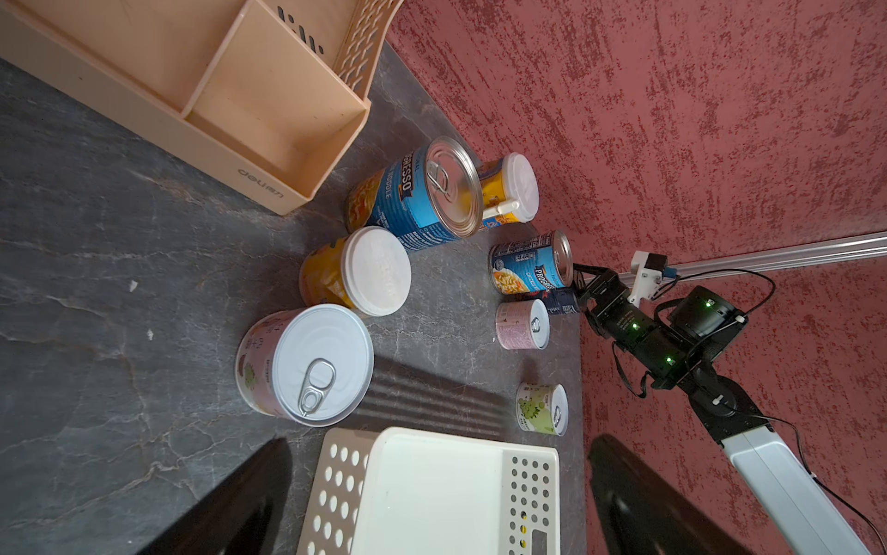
What's the actual width across the small pink can at 522,318? Round it. 4 inches.
Estimate depth: the blue-labelled can at 531,264. Round it. 19 inches.
Next: the small pink can at 522,318 or the beige slotted plastic file holder at 445,494, which is closer to the camera? The beige slotted plastic file holder.
